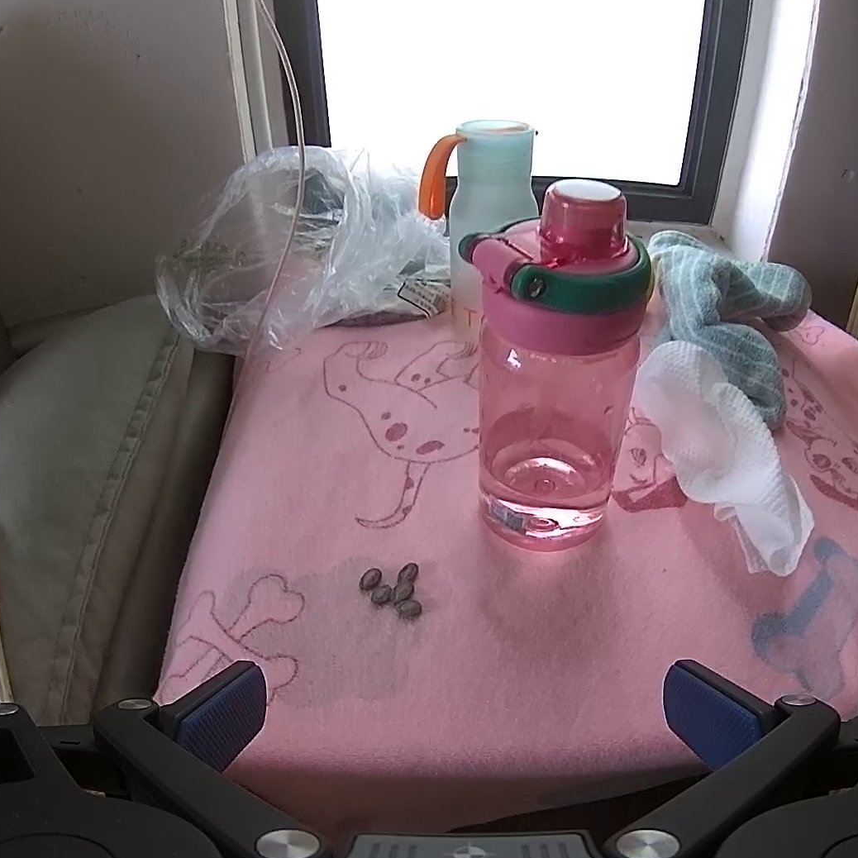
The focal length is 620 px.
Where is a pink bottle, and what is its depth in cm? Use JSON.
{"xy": [567, 287], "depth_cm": 21.1}
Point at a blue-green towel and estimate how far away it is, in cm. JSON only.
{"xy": [718, 297], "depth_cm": 39.6}
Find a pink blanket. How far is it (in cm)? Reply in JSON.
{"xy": [521, 693], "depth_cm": 27.7}
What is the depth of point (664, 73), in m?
0.516
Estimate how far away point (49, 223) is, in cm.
46.2
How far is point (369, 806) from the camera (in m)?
0.264
